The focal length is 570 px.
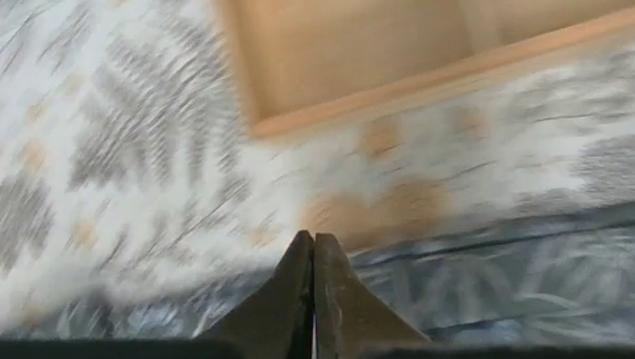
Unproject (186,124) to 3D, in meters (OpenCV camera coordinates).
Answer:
(-0.073, -0.031, 0.318)

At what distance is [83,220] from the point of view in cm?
33.4

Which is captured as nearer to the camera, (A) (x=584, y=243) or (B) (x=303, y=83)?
(A) (x=584, y=243)

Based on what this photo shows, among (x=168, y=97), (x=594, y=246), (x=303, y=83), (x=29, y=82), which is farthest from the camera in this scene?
(x=29, y=82)

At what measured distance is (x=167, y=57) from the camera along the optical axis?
321 mm

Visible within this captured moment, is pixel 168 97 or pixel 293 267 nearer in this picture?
pixel 293 267

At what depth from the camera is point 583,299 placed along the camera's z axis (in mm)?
266

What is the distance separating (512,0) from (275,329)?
239 mm

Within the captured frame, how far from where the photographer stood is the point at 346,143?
295 mm

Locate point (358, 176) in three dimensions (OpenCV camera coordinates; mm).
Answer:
(21, -1, 294)

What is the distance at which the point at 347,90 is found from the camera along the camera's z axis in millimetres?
290

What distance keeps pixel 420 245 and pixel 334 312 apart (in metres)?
0.20

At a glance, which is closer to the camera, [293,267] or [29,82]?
[293,267]

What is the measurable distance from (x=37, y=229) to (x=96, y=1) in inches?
5.52

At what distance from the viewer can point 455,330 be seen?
267mm

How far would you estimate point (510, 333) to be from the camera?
0.26 meters

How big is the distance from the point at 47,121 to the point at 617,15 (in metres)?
0.31

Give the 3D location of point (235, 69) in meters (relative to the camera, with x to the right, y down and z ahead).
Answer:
(-0.037, -0.050, 0.258)

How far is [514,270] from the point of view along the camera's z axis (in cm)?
27.0

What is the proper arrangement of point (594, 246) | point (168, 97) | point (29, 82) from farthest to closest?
point (29, 82), point (168, 97), point (594, 246)

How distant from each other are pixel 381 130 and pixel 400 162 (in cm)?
1.9

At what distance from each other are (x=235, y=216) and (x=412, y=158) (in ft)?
0.33

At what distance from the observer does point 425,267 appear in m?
0.27
